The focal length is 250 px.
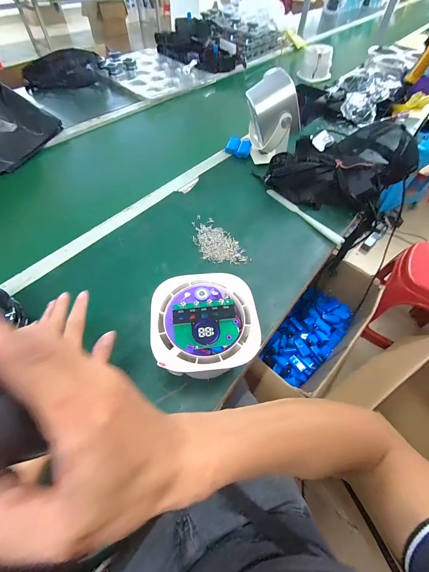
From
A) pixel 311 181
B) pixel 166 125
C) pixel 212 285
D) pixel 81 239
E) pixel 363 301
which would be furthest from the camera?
pixel 166 125

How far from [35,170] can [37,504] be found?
3.476 ft

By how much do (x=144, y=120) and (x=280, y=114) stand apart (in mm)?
705

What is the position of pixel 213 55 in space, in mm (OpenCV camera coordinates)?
(-4, -1039, 1128)

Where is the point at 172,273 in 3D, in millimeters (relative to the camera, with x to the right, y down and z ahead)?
(-82, -24, 487)

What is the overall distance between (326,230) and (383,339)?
29.33 inches

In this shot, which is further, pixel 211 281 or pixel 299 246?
pixel 299 246

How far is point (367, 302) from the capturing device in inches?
37.93

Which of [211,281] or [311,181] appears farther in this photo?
[311,181]

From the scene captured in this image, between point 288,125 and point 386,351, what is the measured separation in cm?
95.4

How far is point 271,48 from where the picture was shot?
52.24 inches

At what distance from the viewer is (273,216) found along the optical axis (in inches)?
24.19

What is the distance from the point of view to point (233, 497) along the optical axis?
0.443 m

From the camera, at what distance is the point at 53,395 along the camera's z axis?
106mm

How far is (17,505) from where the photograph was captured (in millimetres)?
97

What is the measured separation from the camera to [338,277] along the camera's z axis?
1036 mm

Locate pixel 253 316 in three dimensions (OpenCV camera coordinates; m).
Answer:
(0.052, 0.042, 0.339)

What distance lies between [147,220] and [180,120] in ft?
2.720

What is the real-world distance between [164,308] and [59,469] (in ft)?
0.804

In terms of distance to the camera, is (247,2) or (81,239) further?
(247,2)

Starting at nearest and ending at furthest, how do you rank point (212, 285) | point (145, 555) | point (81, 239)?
point (212, 285)
point (145, 555)
point (81, 239)

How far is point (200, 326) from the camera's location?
32.5 centimetres

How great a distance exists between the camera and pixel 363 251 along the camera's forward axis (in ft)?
5.013
